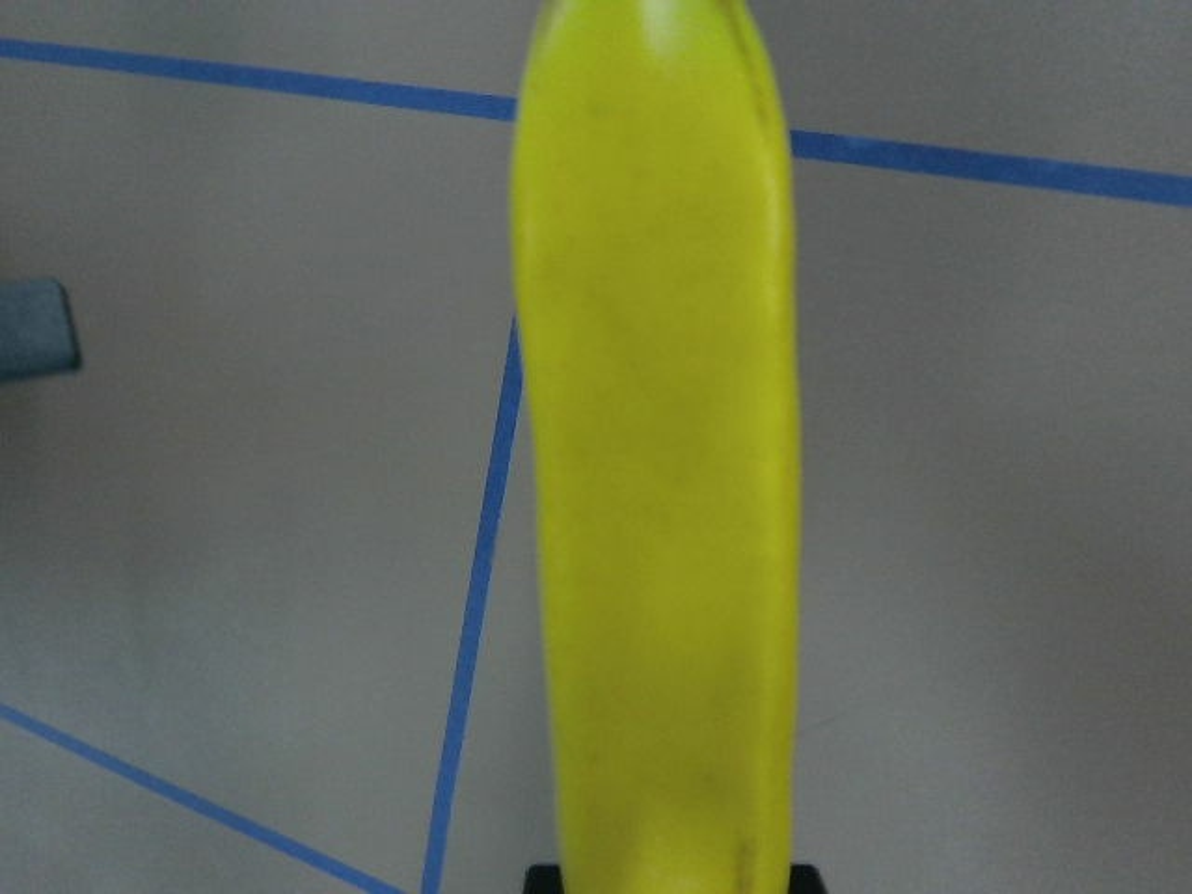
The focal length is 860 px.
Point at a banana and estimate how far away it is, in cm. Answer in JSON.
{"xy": [652, 149], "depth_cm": 10.8}
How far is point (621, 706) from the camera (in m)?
0.12
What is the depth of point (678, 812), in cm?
12.4
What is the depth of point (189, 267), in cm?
44.1
